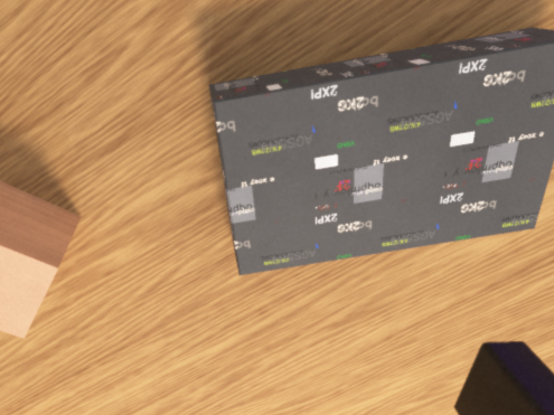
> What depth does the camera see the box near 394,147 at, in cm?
~18.3 centimetres
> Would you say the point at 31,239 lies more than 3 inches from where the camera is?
Yes
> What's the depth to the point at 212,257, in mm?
~229 millimetres
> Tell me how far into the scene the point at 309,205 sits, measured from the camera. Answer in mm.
~188 millimetres
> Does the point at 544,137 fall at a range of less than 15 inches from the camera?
Yes
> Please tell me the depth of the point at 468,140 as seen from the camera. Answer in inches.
~7.4 inches
